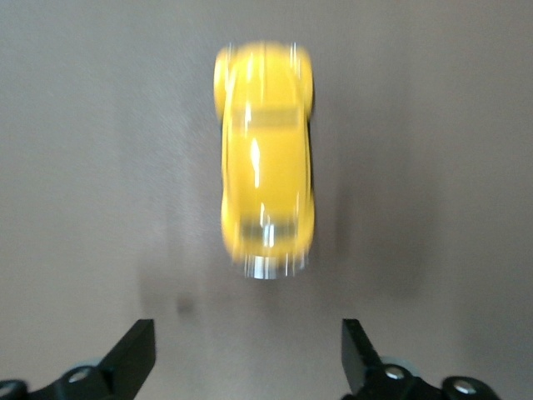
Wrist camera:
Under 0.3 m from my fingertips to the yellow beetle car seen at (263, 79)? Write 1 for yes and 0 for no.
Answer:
1
